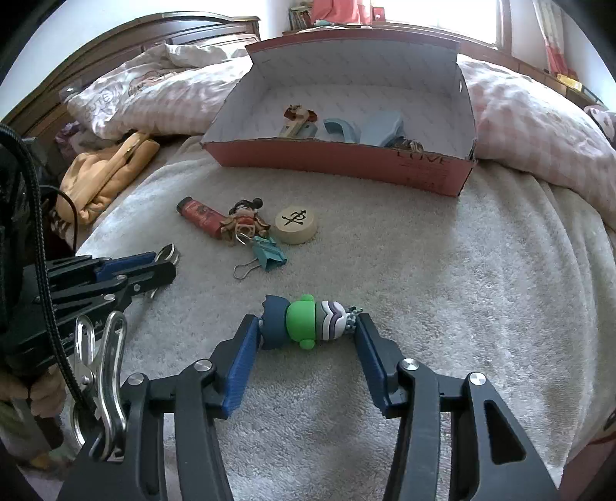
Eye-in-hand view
in the picture, is the cardboard box located at (349, 75) down or up relative to the round beige disc? Format: JSON
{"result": "up"}
The round beige disc is where the cardboard box located at (349, 75) needs to go. Does it have to move closer to the camera or farther from the camera? Format: JSON
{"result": "closer"}
is a 1 cm opening between the fingers wide enough for the round beige disc? Format: JSON
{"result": false}
Looking from the teal clip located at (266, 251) in the image, is the cardboard box located at (349, 75) up or down? Format: JSON
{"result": "up"}
If a person carried the teal clip to the cardboard box located at (349, 75), would they be moving it farther from the camera or closer to the camera? Format: JSON
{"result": "farther"}
